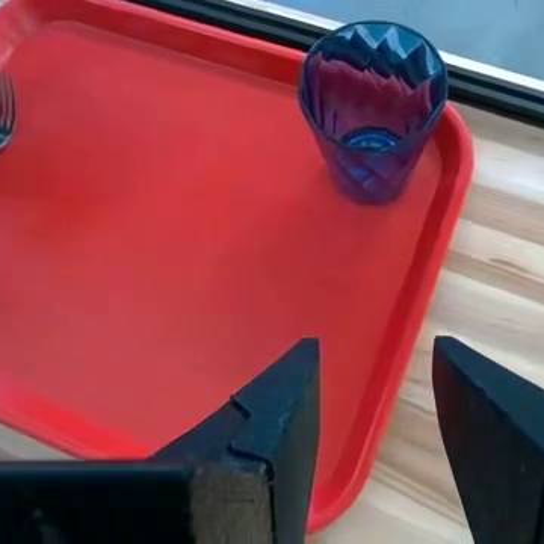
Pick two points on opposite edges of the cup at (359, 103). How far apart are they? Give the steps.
True size ≈ 9.1 cm
Endpoints: (301, 75), (428, 138)
Apparent size = √((428 − 301)² + (138 − 75)²) = 142 px
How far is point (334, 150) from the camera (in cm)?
31.8
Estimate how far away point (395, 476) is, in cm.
34.5
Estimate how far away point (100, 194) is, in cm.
41.4
